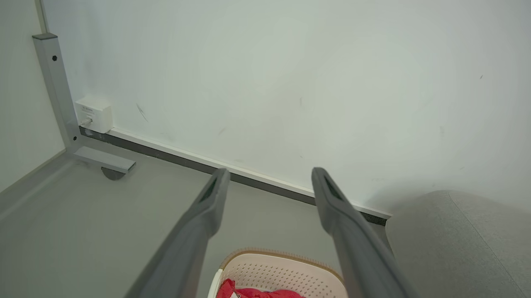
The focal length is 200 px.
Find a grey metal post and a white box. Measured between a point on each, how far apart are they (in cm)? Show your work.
Grey metal post: pixel (53, 82), depth ≈ 44.7 cm
White box: pixel (94, 115), depth ≈ 62.5 cm
Difference across the image ≈ 6.4 cm
Depth difference = 62.5 − 44.7 = 17.8 cm
Straight-line distance = √(difference across the image² + depth difference²) = √(6.4² + 17.8²) = 18.9 cm
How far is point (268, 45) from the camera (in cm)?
50.8
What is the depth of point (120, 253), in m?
0.48
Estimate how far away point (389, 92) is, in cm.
54.1
